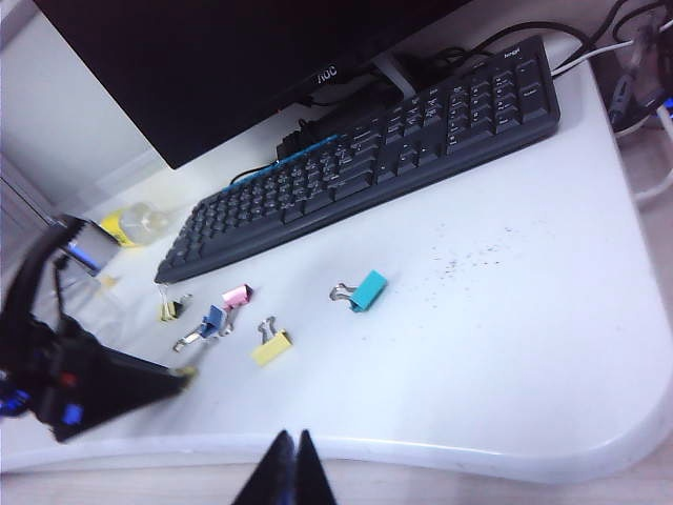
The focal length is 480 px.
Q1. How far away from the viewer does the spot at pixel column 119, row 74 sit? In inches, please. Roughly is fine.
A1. 22 inches.

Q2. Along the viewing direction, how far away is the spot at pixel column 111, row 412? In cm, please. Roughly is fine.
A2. 30 centimetres.

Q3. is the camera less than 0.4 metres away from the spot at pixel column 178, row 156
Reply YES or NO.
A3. NO.

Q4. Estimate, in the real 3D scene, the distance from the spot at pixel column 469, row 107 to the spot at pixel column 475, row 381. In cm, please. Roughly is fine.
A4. 25 centimetres.

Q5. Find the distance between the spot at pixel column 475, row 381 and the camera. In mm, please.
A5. 215 millimetres.

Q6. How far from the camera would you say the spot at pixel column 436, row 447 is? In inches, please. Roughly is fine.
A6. 8 inches.

